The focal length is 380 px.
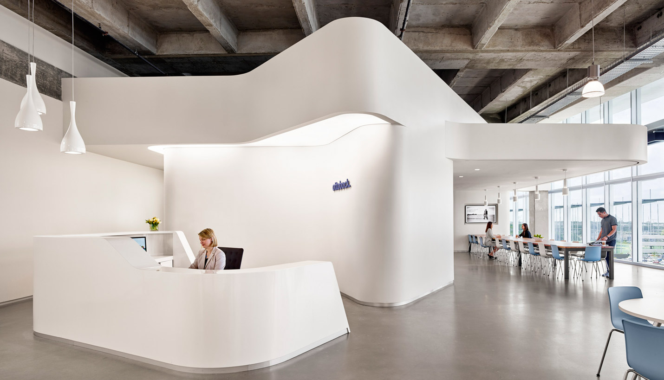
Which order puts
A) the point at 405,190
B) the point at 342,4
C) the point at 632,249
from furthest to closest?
1. the point at 632,249
2. the point at 342,4
3. the point at 405,190

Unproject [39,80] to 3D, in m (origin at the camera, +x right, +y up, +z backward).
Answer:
(-5.32, 2.00, -6.91)

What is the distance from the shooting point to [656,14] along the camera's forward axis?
7590mm

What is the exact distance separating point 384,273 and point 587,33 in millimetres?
7125

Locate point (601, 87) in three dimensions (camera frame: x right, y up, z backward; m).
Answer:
(4.16, 1.59, -5.88)

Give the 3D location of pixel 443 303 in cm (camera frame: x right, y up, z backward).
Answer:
(184, -188, -629)

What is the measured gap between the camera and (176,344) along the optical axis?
11.6ft

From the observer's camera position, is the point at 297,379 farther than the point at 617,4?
No

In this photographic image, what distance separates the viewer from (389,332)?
4711 mm

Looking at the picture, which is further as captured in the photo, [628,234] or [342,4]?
[628,234]

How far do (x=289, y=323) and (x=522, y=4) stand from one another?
7.34 meters

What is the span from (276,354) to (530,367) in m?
2.43

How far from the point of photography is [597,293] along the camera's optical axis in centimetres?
714

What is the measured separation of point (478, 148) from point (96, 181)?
27.2 ft

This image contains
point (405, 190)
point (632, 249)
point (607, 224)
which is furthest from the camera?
point (632, 249)

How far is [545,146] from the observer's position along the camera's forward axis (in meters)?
8.05

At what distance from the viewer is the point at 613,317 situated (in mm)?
3578

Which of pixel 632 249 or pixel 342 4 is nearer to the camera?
pixel 342 4

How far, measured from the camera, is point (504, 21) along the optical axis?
748cm

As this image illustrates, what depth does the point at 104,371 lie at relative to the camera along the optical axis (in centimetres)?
351

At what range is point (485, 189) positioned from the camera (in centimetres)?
1625

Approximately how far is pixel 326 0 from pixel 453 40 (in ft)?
9.59

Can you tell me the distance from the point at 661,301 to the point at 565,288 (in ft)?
15.8
